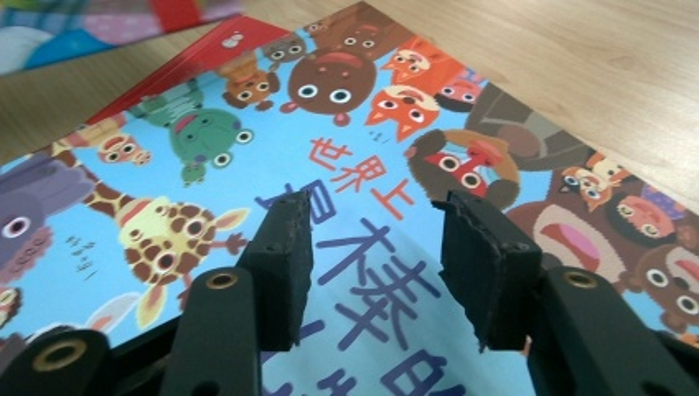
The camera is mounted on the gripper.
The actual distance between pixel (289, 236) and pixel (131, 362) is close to 35mm.
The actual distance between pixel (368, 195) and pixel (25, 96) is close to 219mm.
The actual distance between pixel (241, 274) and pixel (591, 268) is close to 109mm.
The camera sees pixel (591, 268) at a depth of 114mm.
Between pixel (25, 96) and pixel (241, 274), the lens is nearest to pixel (241, 274).
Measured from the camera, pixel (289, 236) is 76mm away.
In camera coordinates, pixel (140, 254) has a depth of 125mm.
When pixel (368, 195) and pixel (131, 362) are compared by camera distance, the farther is pixel (368, 195).
